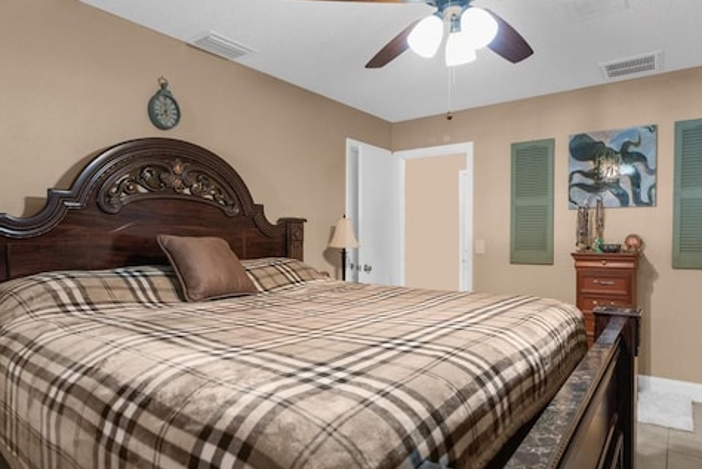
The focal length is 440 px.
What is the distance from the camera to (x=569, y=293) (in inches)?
147

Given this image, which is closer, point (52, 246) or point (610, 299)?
point (52, 246)

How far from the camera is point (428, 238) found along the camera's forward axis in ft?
20.3

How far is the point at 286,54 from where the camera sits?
3.15m

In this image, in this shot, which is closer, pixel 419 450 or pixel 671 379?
pixel 419 450

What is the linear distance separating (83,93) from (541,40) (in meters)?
2.81

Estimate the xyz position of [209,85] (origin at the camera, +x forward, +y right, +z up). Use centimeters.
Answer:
(317, -99, 105)

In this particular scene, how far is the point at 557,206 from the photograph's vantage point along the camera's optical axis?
380 cm

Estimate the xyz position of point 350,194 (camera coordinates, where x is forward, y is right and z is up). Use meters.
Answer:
(4.34, 0.01, 0.39)

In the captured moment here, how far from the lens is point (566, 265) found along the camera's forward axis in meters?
3.76

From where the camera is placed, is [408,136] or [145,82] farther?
[408,136]

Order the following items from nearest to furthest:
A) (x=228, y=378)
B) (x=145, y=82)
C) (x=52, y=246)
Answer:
1. (x=228, y=378)
2. (x=52, y=246)
3. (x=145, y=82)

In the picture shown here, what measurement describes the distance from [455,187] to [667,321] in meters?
3.30

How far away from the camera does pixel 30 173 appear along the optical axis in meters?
2.38

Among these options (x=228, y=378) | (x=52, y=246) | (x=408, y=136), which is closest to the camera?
(x=228, y=378)

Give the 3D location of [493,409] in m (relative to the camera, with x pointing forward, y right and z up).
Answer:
(1.06, 0.36, -0.44)

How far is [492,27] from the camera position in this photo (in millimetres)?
1821

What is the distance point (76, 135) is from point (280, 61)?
145 centimetres

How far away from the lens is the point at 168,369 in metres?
1.08

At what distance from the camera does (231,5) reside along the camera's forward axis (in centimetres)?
254

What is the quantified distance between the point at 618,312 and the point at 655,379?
1.94 metres

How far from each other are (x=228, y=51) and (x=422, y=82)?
1544mm

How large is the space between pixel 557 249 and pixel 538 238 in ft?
0.62
